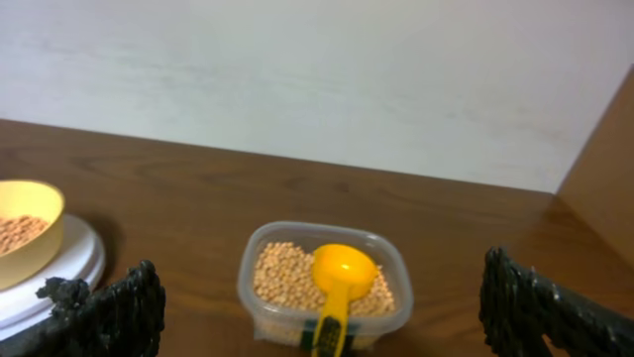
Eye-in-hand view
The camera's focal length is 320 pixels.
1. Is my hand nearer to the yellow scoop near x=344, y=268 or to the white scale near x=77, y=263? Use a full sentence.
Between the yellow scoop near x=344, y=268 and the white scale near x=77, y=263, the closer to the fingers is the yellow scoop.
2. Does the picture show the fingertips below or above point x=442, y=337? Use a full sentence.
The fingertips appear above point x=442, y=337 in the picture.
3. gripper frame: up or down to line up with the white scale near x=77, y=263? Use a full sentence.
In the gripper frame, the vertical direction toward the white scale near x=77, y=263 is down.
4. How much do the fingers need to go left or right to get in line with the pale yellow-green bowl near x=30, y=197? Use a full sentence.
The sideways correction needed to align the end effector with the pale yellow-green bowl near x=30, y=197 is 29.0 cm to the left.
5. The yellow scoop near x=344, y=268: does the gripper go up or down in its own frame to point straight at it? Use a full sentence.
For pointing at the yellow scoop near x=344, y=268, the required vertical shift in the gripper frame is down.
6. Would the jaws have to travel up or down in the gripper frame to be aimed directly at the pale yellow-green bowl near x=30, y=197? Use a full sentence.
To aim directly at the pale yellow-green bowl near x=30, y=197, the end effector must shift, in its own frame, down.
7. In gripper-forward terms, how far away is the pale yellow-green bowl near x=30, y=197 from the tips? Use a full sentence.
In the pointing direction, the distance still to close between the jaws and the pale yellow-green bowl near x=30, y=197 is 21.1 cm.
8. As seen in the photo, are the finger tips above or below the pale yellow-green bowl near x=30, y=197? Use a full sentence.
In the photo, the finger tips are below the pale yellow-green bowl near x=30, y=197.
